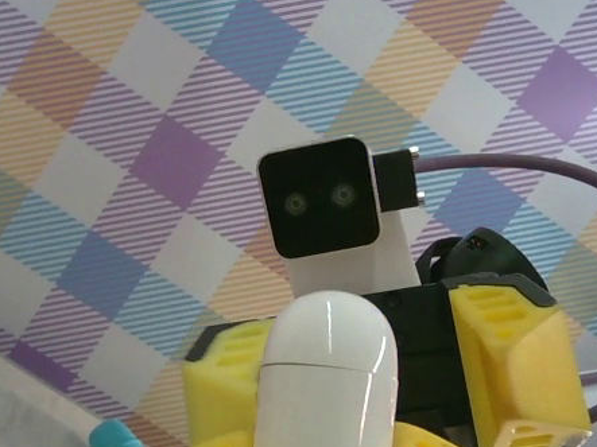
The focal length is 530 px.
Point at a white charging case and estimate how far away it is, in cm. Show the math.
Location: (325, 436)
Endpoints: (255, 431), (392, 444)
Size in pixels = √((392 - 255)² + (444 - 431)²) = 138 px
True size ≈ 1.9 cm
Distance from the camera = focal length × true size / size in pixels = 530 × 1.9 / 138 = 7.3 cm
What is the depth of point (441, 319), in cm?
19.1
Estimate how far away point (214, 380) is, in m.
0.128
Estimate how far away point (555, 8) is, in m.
0.658
